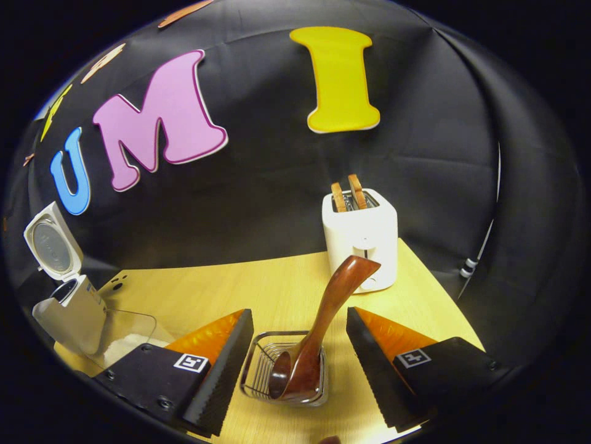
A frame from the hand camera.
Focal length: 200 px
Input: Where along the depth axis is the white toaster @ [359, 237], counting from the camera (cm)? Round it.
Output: 28 centimeters
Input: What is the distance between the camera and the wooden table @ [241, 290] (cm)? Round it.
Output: 42 centimeters
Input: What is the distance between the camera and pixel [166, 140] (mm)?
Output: 307 millimeters
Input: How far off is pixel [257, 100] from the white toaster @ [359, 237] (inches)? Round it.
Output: 13 inches
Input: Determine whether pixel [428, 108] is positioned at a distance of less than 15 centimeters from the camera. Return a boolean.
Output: false
